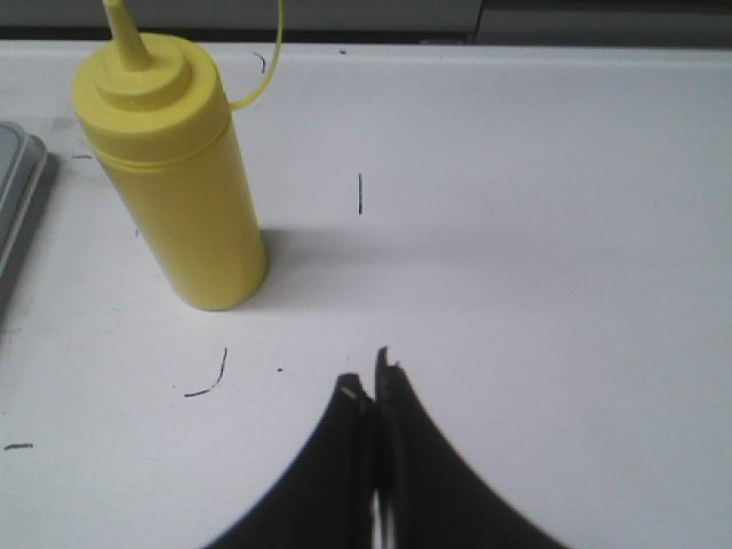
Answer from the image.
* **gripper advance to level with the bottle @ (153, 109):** 141 mm
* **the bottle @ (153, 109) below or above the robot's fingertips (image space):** above
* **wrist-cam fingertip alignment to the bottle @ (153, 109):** left 90 mm and up 48 mm
